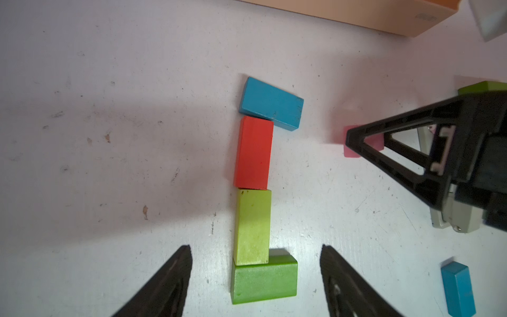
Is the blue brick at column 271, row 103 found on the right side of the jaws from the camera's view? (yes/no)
Yes
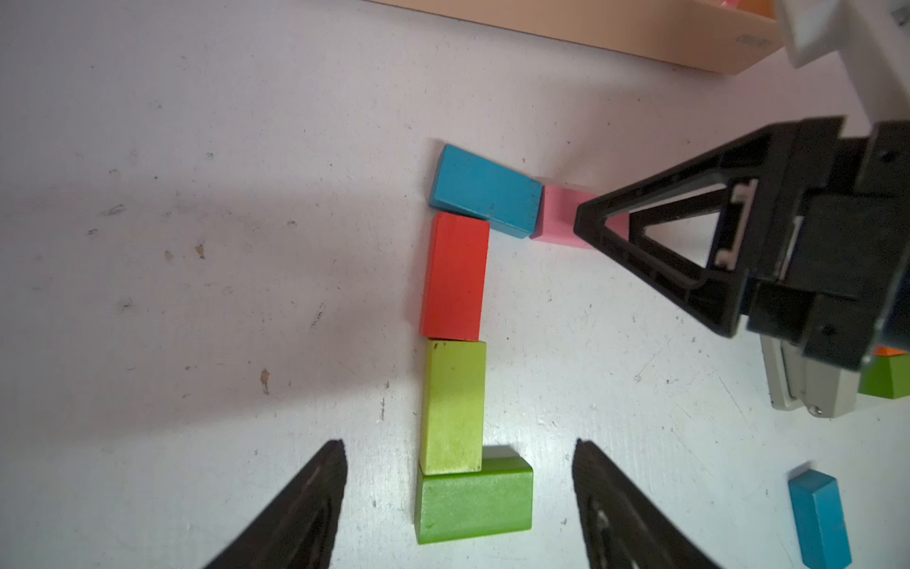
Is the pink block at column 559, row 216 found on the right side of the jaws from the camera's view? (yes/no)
Yes
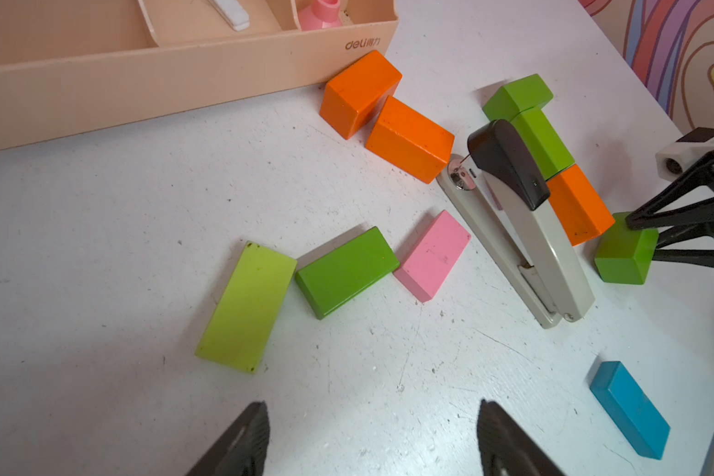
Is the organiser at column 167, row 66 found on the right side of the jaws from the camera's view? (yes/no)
No
